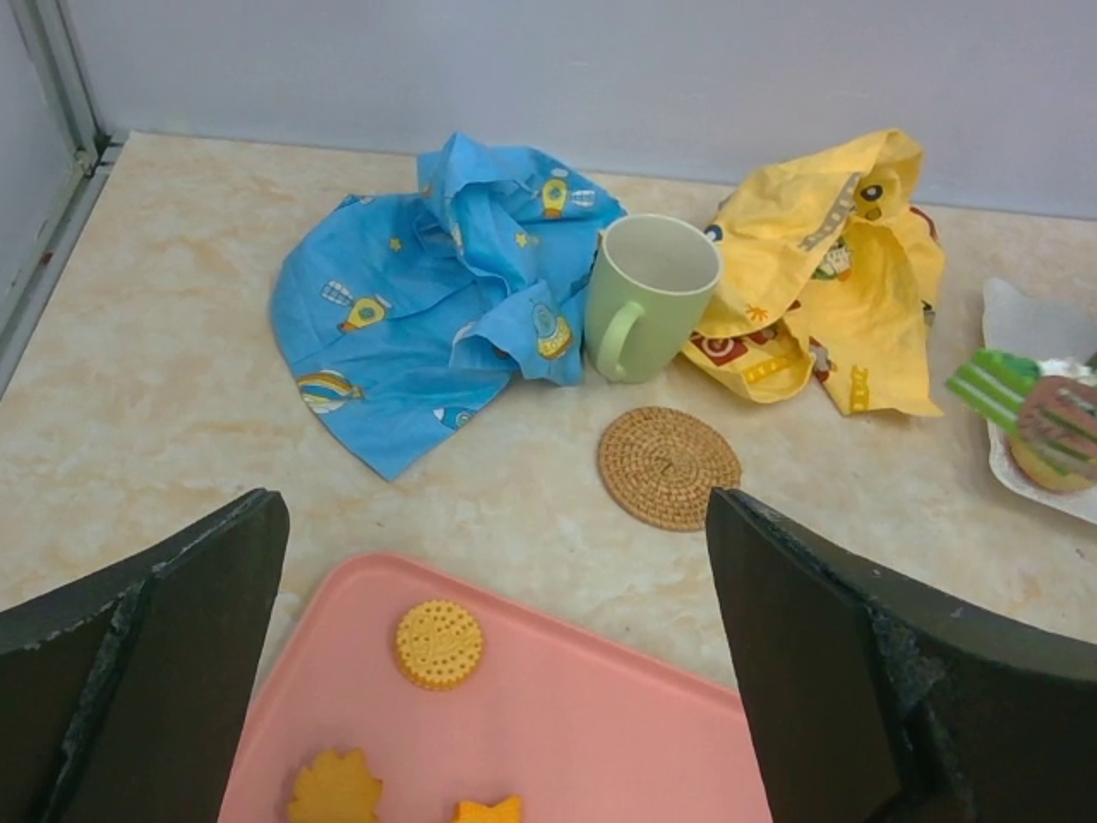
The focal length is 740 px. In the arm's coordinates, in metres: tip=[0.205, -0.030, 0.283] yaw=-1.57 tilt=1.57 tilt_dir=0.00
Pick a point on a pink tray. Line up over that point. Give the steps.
Pink tray: at (580, 727)
Where the gripper would land: (426, 809)
Offset right in the picture: about 0.079 m
Offset up in the picture: about 0.041 m
Picture right, in the arm's axes = (cos(yaw), sin(yaw)) = (cos(-1.57), sin(-1.57)) = (0.001, -1.000)
Picture up, in the arm's axes = (-sin(yaw), cos(yaw)) = (1.000, 0.001)
Move = offset right * picture right + offset up * picture up = 0.079 * (0.001, -1.000) + 0.041 * (1.000, 0.001) = (0.041, -0.079) m
Target = tip + move = (0.205, -0.030) + (0.041, -0.079) = (0.246, -0.109) m
Length of the move = sqrt(0.041^2 + (-0.079)^2) = 0.089 m
Lined up before the move (within 0.02 m)? 0.089 >= 0.02, so no
